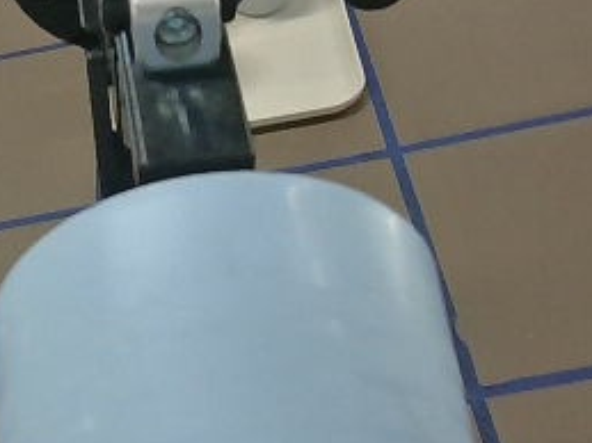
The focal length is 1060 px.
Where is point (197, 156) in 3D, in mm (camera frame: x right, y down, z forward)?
(-22, -15, 236)

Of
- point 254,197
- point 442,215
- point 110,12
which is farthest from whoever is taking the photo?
point 442,215

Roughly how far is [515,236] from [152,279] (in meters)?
0.667

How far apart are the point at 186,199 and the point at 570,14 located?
0.868 meters

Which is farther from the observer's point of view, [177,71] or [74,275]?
[177,71]

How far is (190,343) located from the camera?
132 millimetres

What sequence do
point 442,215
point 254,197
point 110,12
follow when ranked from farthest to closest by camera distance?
point 442,215 → point 110,12 → point 254,197

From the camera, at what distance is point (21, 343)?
0.149m

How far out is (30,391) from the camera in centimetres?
14.5

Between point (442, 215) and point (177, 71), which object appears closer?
point (177, 71)

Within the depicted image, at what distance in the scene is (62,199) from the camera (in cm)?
86.8

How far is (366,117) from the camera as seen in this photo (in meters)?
0.895

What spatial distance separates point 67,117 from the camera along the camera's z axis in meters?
0.945

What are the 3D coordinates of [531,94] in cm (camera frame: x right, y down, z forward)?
(18.8, -10.2, 88.7)

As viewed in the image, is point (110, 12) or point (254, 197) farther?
point (110, 12)

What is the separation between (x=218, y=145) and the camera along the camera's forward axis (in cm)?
23.9

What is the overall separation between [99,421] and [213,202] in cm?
3.2

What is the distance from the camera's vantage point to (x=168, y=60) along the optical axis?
0.233 m

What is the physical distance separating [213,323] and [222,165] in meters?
0.110

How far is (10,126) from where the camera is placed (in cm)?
94.7

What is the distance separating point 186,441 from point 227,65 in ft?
0.437

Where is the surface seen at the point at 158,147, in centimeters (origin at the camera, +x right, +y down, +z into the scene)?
(-3.0, -1.6, 23.3)

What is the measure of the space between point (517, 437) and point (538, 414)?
22 mm
